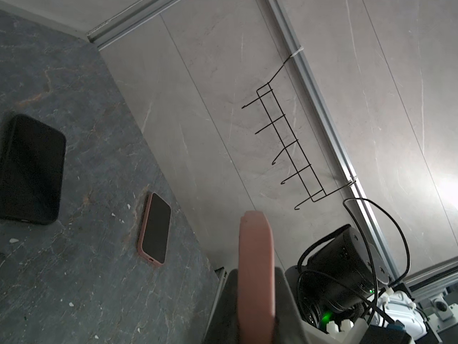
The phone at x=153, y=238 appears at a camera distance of 51.1 centimeters.
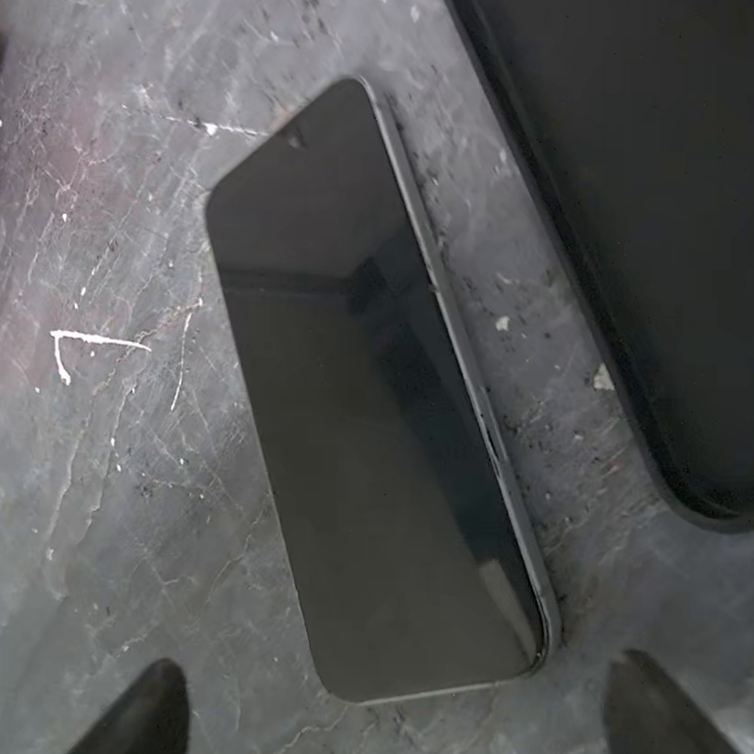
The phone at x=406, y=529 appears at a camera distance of 15.8 centimeters.
